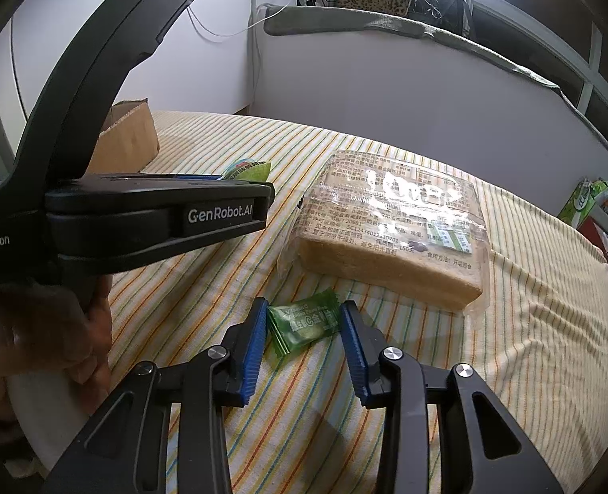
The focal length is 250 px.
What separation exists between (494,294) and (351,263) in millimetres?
108

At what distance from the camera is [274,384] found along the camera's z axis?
0.313ft

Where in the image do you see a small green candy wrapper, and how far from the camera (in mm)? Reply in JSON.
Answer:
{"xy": [305, 325], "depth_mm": 112}

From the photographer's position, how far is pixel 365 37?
41.6cm

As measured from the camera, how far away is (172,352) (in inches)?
3.93

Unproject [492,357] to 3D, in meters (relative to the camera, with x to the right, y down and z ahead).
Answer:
(0.109, 0.064, 0.100)

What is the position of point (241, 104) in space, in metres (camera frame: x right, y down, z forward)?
(-0.183, -0.417, 0.618)

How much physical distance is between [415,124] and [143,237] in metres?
0.679

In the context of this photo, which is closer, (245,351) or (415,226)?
(245,351)

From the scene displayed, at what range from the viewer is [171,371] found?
0.213 feet

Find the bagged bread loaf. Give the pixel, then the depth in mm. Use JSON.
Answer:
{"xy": [396, 228], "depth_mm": 118}

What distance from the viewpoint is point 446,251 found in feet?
0.365

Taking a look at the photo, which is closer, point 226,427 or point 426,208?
point 226,427

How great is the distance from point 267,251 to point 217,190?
8.0cm

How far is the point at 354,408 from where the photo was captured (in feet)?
0.293

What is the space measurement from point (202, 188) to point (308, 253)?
0.234 feet

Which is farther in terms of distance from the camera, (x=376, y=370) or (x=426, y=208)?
(x=426, y=208)

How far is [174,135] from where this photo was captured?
0.796 feet

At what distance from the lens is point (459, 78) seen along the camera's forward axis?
1.308 ft
